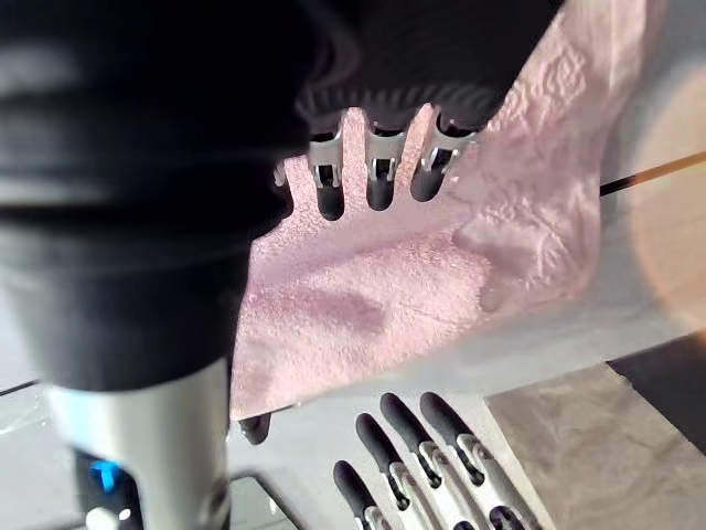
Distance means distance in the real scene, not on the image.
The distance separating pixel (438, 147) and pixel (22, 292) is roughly 6 inches.
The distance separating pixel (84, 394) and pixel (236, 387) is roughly 11 inches.
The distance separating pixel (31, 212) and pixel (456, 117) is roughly 4 inches.
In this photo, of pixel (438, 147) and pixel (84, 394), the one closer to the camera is pixel (84, 394).
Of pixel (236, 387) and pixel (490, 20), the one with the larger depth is pixel (236, 387).
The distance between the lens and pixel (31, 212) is 2 inches.
